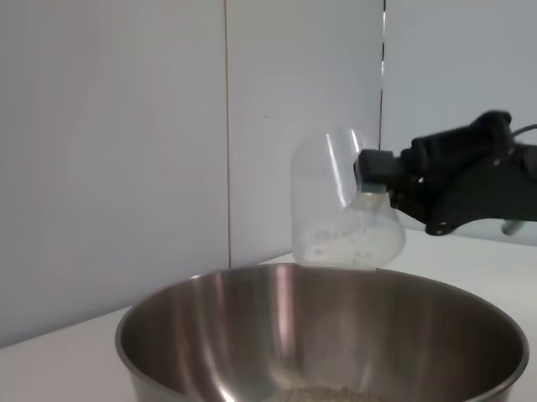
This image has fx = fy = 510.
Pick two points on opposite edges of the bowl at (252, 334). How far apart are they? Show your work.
Real size ≈ 20.1 cm
Edge pixels: (117, 332), (523, 332)
Size in the image = 523 − 117 = 406 px
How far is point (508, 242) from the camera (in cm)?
81.8
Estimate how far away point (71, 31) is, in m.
0.485
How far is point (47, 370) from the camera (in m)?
0.421
